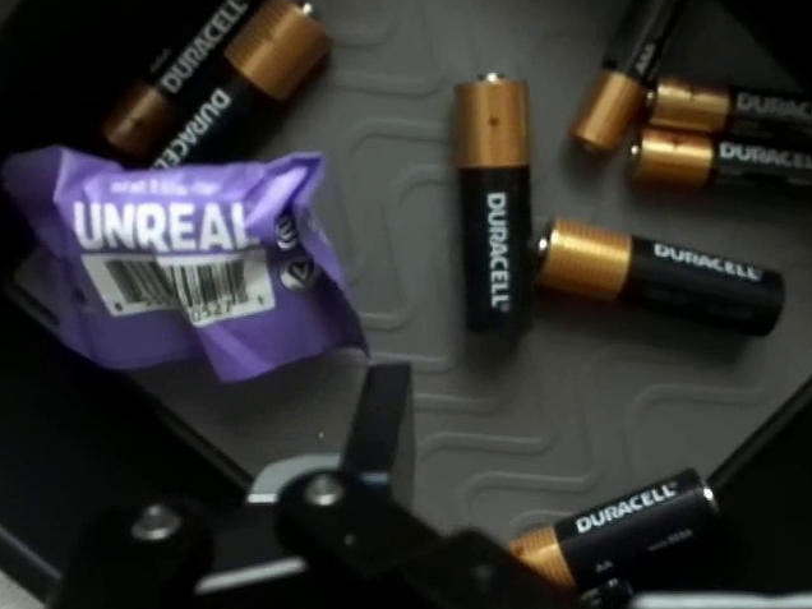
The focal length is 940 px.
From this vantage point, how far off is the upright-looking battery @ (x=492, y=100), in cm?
17.2
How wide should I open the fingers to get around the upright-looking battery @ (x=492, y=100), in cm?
1.3
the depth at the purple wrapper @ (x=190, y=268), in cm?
15.7
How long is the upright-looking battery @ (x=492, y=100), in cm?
4.9
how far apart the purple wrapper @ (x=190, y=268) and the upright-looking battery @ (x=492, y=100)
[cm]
6.1
